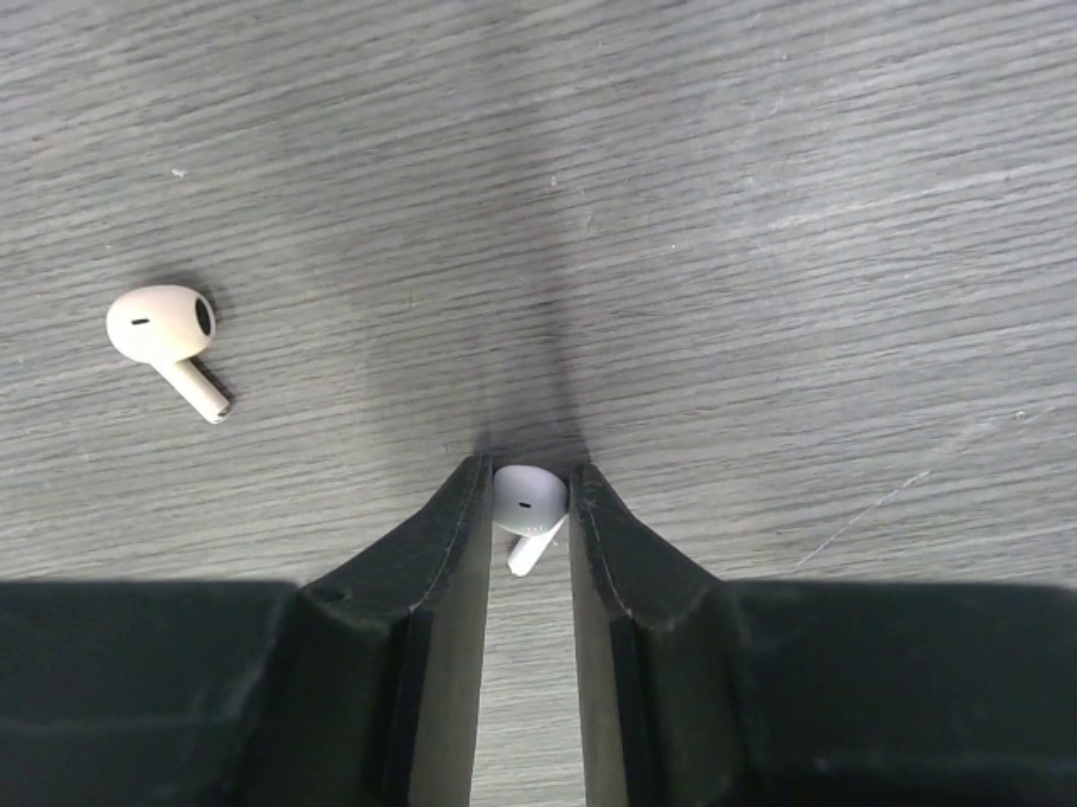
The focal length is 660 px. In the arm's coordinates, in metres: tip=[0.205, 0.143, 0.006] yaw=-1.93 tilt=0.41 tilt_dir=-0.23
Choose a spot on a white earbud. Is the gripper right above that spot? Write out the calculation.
White earbud: at (529, 495)
Spot straight below the gripper: (528, 482)
Offset right in the picture ≈ 0.000 m
Offset up in the picture ≈ 0.000 m
Picture right, in the arm's axes = (cos(yaw), sin(yaw)) = (cos(-1.93), sin(-1.93)) = (-0.352, -0.936)
Picture up, in the arm's axes = (-sin(yaw), cos(yaw)) = (0.936, -0.352)
Move = offset right × picture right + offset up × picture up = 0.000 × (-0.352, -0.936) + 0.000 × (0.936, -0.352) = (0.000, 0.000) m
New position = tip + move = (0.205, 0.143) + (0.000, 0.000) = (0.205, 0.143) m
Distance to move = √(0.000² + 0.000²) = 0.000 m
Lined up (within 0.02 m)? 0.000 < 0.02, so yes
